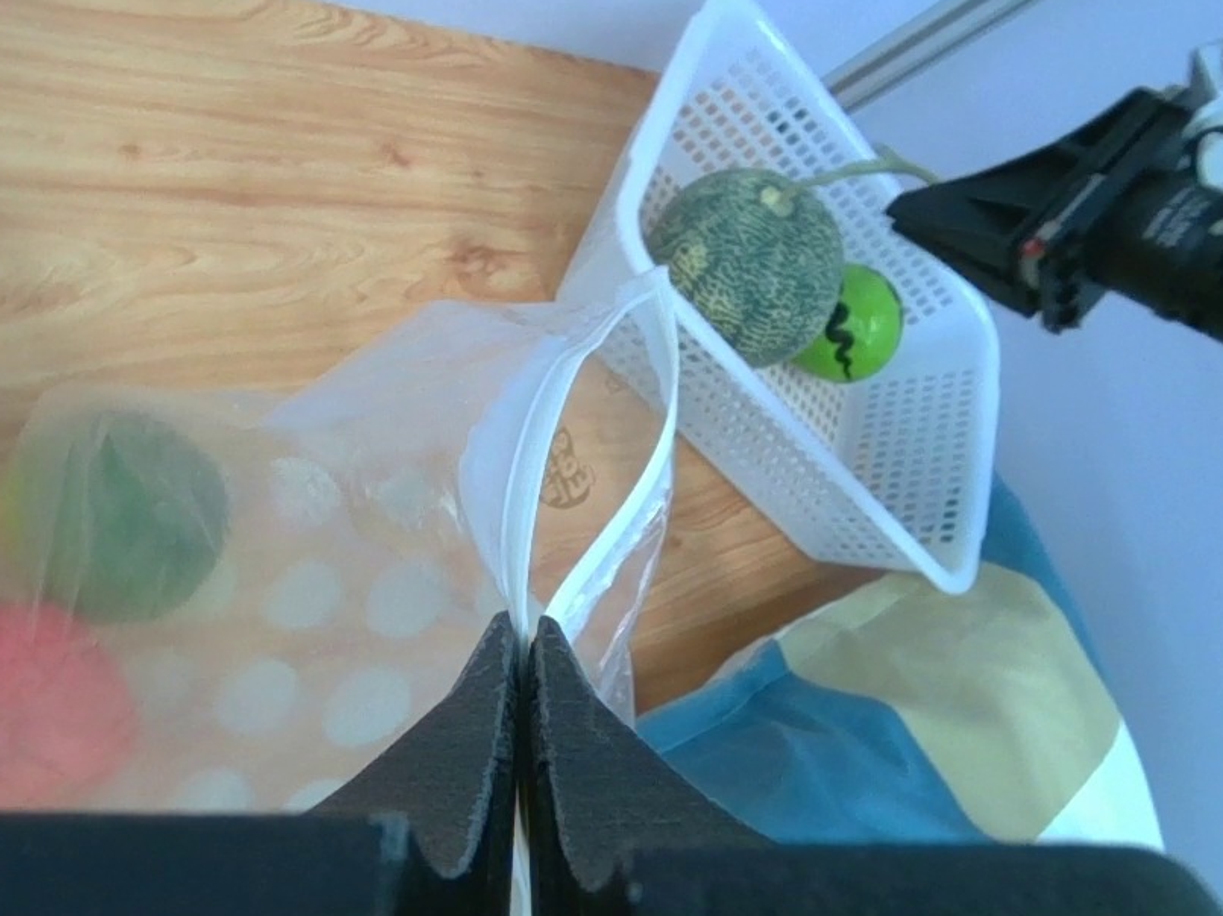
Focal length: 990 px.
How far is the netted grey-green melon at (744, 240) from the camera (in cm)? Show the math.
Actual span ≈ 11.8 cm
Endpoints: (690, 184), (824, 324)
Span in pixels = sqrt((824 - 690)^2 + (324 - 184)^2) = 194 px
Distance from the camera = focal length * actual span / span in pixels = 990 * 11.8 / 194 = 60.2 cm
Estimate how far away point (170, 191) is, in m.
0.449
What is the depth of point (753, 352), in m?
0.592
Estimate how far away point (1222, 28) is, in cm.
63.0
